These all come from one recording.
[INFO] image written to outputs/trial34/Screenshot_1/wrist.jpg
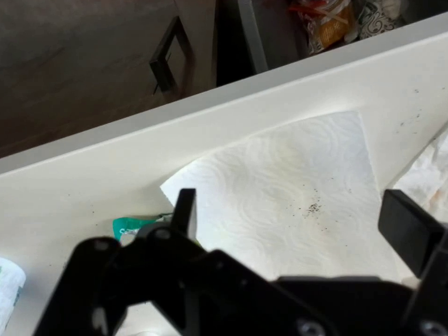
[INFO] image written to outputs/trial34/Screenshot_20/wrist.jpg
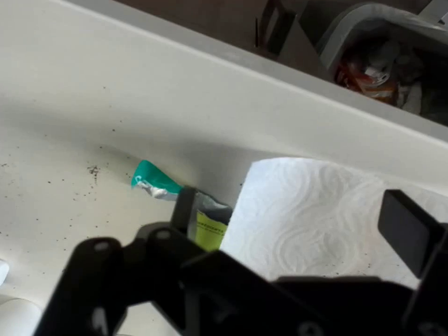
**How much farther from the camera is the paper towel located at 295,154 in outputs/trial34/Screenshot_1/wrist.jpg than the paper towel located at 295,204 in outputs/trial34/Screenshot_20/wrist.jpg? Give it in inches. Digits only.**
2.3

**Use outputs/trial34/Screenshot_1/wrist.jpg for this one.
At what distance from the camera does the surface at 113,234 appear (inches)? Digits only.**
12.9

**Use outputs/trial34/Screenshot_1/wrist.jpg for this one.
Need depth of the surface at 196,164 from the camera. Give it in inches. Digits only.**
11.9

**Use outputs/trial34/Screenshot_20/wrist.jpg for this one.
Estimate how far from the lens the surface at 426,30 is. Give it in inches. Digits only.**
18.0

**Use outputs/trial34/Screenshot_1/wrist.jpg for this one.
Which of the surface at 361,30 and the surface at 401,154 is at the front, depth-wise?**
surface at 401,154

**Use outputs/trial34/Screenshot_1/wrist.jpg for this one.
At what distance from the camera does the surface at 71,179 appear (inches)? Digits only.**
12.4

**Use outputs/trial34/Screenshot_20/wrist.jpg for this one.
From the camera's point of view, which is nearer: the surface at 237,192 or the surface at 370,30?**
surface at 237,192

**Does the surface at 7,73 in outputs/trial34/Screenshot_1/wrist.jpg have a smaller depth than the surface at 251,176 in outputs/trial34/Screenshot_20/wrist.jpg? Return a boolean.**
false

